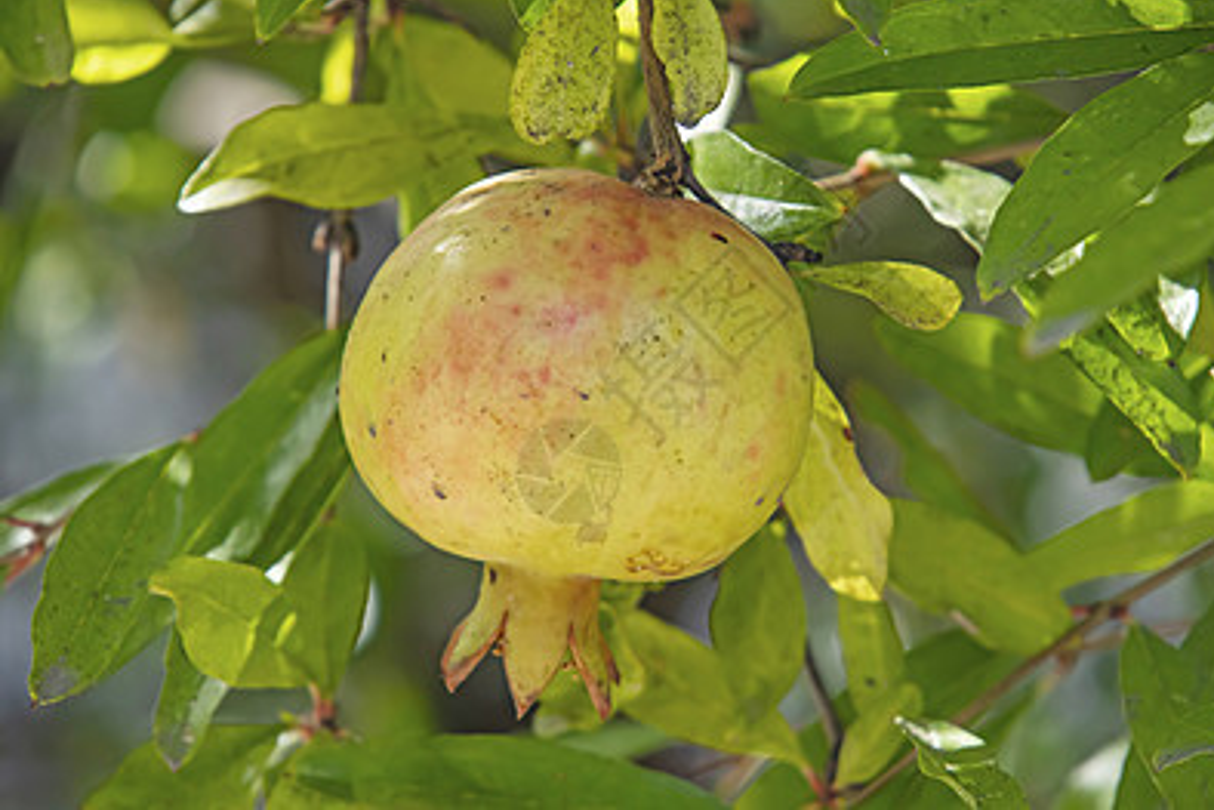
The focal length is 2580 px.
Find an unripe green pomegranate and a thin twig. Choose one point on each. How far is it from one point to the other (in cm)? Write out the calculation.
Unripe green pomegranate: at (577, 405), depth ≈ 39.9 cm
Thin twig: at (824, 716), depth ≈ 54.5 cm
Difference in the image plane ≈ 8.3 cm
Depth difference = 54.5 - 39.9 = 14.6 cm
Total distance = √(difference in the image plane² + depth difference²) = √(8.3² + 14.6²) = 16.8 cm
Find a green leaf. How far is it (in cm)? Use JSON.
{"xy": [1018, 38], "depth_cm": 42.1}
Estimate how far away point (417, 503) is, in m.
0.412
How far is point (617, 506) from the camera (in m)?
0.403
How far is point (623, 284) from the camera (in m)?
0.406
